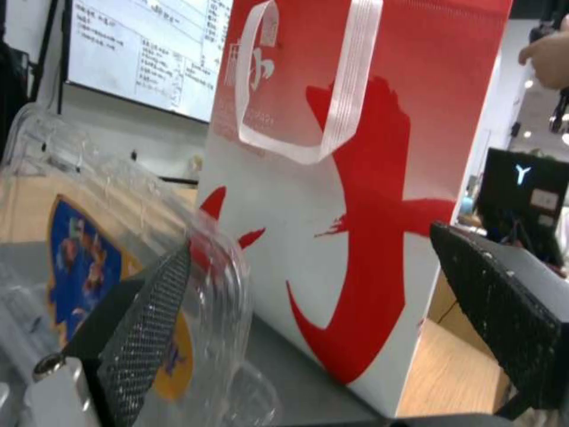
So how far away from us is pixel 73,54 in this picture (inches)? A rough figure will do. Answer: ~75 in
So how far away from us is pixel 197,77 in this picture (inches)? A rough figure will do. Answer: ~103 in
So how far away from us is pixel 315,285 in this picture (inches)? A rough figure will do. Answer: ~11 in
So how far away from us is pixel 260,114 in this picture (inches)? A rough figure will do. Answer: ~12 in
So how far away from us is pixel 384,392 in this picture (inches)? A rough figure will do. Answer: ~10 in
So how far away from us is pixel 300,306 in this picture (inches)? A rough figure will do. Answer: ~11 in
